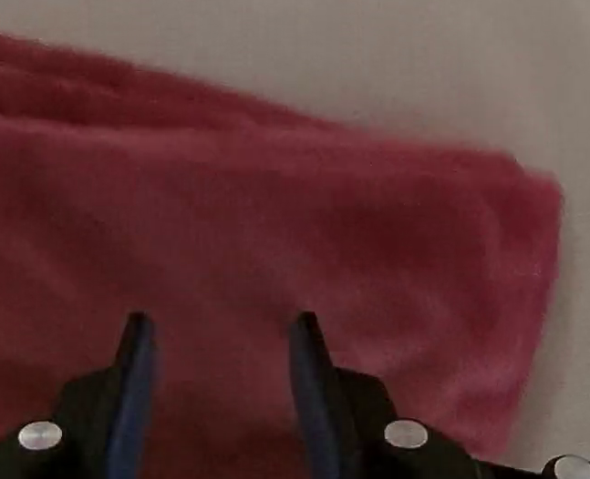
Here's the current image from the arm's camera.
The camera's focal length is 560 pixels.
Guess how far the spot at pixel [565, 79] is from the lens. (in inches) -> 7.6
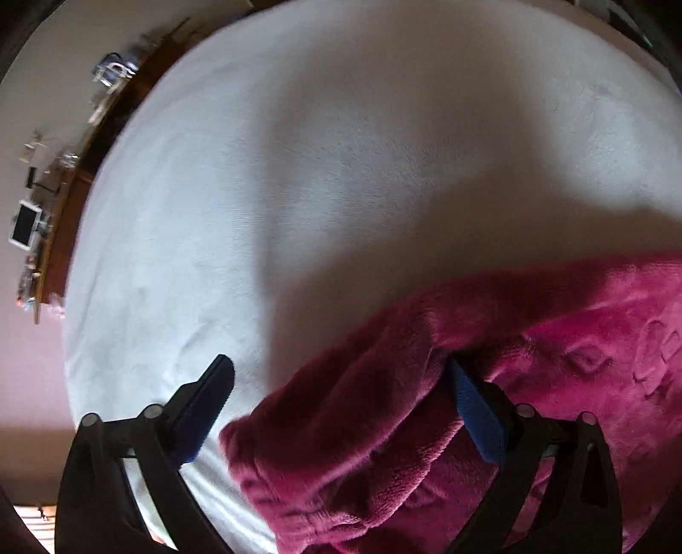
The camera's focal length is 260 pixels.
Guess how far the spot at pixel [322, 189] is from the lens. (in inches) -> 5.7
